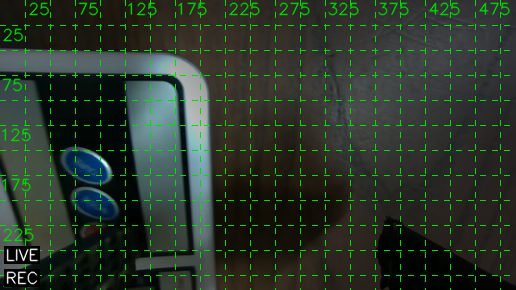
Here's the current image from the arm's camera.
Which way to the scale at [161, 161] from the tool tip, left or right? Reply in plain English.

Left, no doubt.

